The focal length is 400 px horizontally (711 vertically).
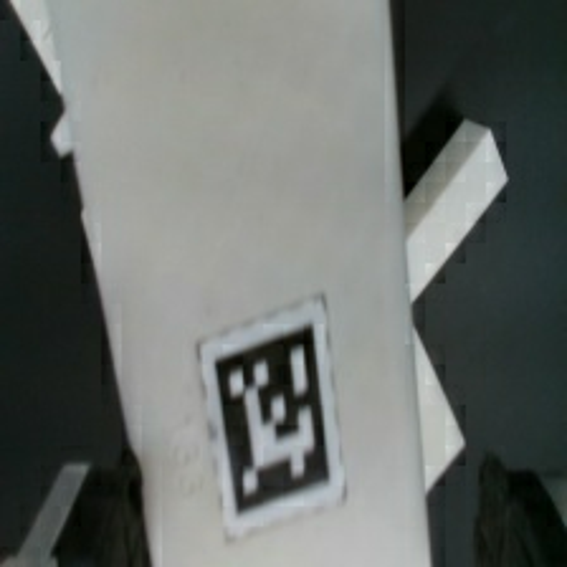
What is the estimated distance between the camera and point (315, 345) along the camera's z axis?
79mm

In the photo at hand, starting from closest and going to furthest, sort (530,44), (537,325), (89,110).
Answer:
(89,110) < (530,44) < (537,325)

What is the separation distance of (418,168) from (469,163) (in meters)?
0.04

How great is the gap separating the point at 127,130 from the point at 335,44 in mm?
38

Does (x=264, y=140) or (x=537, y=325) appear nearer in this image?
(x=264, y=140)

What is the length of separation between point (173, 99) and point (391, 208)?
0.136 feet

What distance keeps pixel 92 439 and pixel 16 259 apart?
8.0 centimetres

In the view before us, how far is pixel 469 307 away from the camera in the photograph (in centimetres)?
26.8

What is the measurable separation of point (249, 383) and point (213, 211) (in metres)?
0.02

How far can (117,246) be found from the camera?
75 millimetres

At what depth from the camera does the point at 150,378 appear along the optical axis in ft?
0.26

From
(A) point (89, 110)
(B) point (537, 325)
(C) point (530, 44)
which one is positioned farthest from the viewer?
(B) point (537, 325)

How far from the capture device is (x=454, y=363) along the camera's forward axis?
0.28 meters

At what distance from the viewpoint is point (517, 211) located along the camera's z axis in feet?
0.85

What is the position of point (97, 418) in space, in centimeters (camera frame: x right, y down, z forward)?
(-12.7, 5.3, 26.8)

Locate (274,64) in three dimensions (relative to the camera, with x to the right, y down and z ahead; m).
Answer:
(-0.002, -0.021, 0.071)

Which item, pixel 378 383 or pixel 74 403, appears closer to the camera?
pixel 378 383

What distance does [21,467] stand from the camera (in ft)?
0.89

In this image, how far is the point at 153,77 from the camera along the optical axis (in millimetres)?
71

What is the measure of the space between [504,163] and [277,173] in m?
0.23

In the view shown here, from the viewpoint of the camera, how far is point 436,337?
0.889 feet

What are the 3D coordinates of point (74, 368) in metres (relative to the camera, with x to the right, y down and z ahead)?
(-0.138, 0.033, 0.261)

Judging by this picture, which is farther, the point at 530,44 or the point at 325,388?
the point at 530,44
